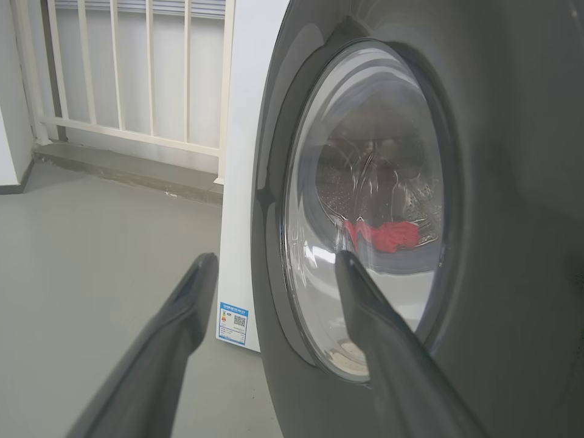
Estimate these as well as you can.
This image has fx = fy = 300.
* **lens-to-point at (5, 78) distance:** 1.19 m
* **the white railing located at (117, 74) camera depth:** 1.36 m
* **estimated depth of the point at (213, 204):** 1.48 m
